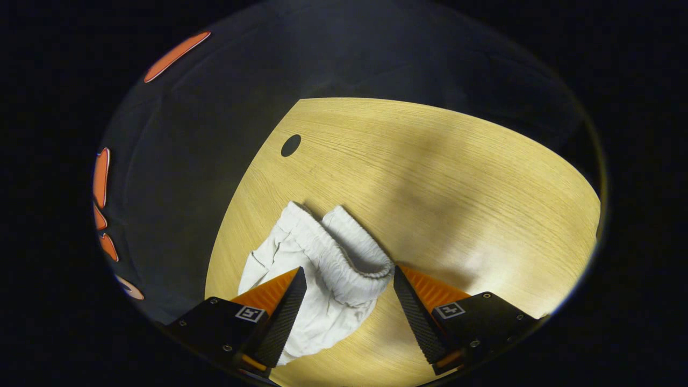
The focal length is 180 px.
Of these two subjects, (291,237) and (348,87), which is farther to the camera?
(348,87)

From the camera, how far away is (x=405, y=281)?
0.11 metres

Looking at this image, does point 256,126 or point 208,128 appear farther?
point 256,126

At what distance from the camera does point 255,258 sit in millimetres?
229

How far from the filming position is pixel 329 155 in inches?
10.34

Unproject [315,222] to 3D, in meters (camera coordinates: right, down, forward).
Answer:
(-0.032, 0.030, 0.183)

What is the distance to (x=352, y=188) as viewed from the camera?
0.715ft

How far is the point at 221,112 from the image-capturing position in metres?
0.25

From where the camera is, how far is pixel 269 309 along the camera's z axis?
7.2cm

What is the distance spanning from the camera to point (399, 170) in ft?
0.64

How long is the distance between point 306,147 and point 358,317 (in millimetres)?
307

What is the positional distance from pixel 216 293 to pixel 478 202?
0.67 metres

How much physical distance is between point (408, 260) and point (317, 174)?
0.19 m

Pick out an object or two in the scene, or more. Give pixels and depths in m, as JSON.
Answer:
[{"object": "light wooden table", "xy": [457, 177], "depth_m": 0.157}]

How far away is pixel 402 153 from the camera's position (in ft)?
0.66

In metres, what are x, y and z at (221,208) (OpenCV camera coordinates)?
(-0.345, 0.033, 0.388)

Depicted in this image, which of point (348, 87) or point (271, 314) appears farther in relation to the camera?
point (348, 87)

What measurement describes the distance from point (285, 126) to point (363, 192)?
0.32m
